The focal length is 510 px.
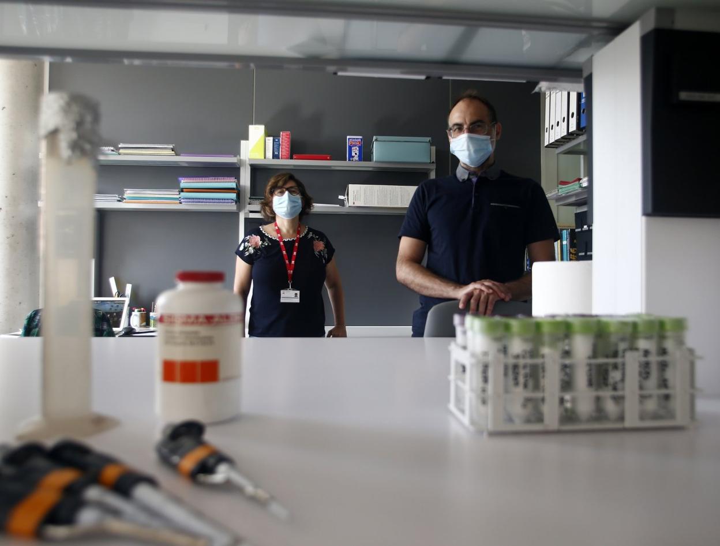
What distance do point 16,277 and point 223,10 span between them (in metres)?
3.08

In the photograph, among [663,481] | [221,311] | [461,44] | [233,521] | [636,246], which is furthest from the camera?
[461,44]

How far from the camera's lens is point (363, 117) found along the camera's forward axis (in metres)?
3.83

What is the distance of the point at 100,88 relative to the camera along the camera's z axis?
3711 mm

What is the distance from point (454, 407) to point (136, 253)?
3543mm

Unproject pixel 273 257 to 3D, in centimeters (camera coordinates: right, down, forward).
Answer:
(-44, -8, 261)

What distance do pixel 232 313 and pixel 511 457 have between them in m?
0.31

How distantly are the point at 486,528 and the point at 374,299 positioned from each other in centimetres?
346

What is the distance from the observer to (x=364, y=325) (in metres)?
3.78

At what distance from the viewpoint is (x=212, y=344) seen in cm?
53

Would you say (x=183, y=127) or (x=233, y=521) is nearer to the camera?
(x=233, y=521)

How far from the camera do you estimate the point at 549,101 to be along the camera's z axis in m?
3.61

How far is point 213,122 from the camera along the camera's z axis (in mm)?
3742

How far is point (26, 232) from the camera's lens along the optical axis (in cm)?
314

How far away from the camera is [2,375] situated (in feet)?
2.51

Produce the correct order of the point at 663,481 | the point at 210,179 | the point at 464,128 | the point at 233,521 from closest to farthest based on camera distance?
the point at 233,521 → the point at 663,481 → the point at 464,128 → the point at 210,179

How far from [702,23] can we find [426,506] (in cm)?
74

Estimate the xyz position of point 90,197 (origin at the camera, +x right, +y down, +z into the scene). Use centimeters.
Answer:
(-26, -7, 49)

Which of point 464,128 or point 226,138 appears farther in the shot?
point 226,138

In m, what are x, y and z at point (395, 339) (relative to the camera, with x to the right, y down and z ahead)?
(0.09, 0.16, 1.24)

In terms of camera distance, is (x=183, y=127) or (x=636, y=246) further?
(x=183, y=127)

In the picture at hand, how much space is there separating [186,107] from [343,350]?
325 cm

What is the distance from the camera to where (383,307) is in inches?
150
